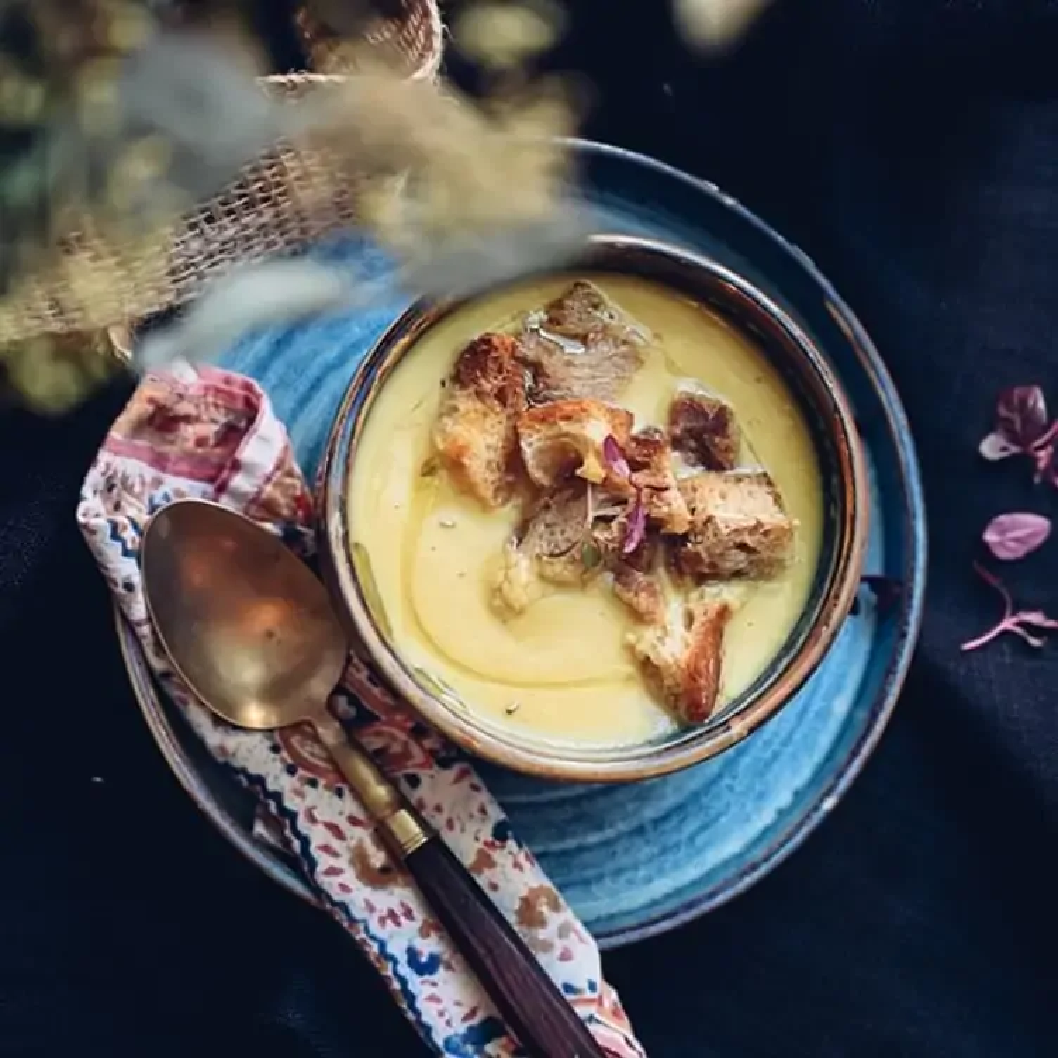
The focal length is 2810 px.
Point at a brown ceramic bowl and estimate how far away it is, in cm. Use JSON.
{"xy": [827, 573], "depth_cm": 73.6}
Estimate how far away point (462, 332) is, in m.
0.740
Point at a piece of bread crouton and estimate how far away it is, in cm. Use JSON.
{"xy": [483, 419], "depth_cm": 72.4}
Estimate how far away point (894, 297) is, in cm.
81.5
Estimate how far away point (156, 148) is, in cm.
54.9
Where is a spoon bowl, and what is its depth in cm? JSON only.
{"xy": [241, 616], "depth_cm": 75.3}
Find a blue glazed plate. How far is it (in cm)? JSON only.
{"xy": [743, 784], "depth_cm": 77.8}
